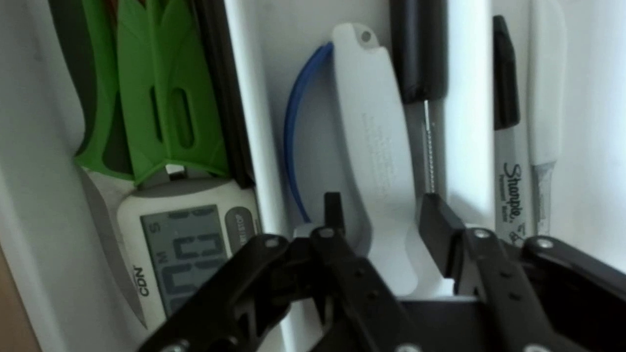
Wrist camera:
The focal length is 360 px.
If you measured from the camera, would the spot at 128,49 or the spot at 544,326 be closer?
The spot at 544,326 is nearer.

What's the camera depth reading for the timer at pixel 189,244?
Roughly 0.169m from the viewpoint.

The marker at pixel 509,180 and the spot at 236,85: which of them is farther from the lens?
That's the marker at pixel 509,180.

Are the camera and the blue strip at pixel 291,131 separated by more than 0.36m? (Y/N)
N.

